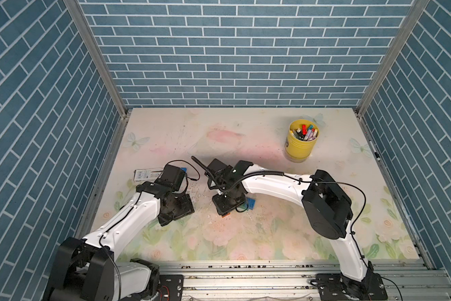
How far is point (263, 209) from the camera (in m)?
0.92
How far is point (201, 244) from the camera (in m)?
0.84
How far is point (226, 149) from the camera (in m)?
1.08
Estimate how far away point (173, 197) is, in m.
0.67
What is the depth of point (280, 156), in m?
1.08
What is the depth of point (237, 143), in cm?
111.1
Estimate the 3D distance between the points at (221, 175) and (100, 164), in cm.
64.3
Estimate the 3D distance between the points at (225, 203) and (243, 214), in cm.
14.2
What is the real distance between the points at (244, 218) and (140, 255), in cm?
36.5
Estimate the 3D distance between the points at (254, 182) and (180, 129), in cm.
62.8
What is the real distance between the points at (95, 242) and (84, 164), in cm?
60.3
